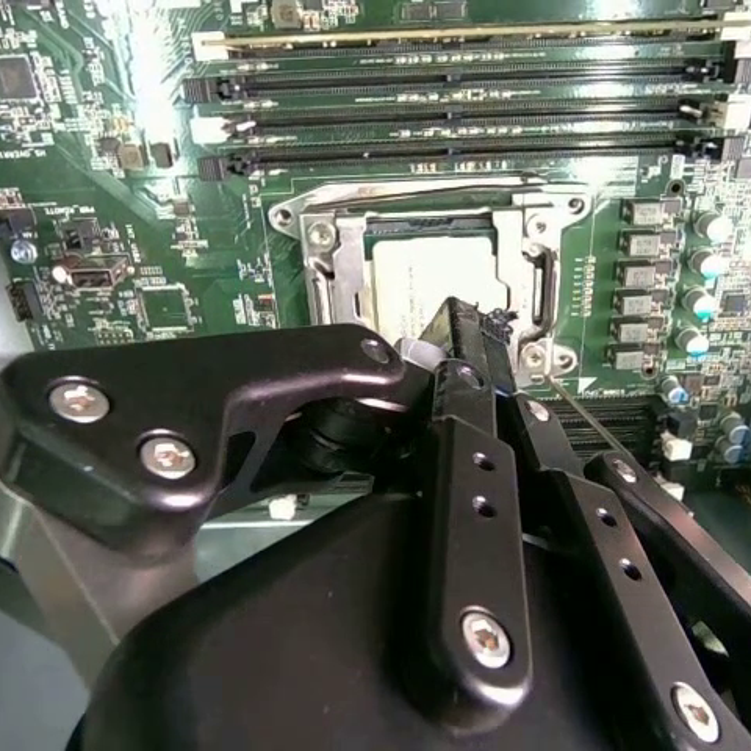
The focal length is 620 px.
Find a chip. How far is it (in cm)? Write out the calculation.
Pixel: (13, 82)
Edges: (13, 57), (13, 99)
Size in the image = 99 − 57 = 42 px
True size ≈ 1.2 cm
Distance from the camera = focal length × true size ÷ size in the image = 620 × 1.2 ÷ 42 = 17.7 cm
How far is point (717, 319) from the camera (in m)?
0.218
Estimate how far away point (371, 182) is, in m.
0.193
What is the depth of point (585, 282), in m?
0.211
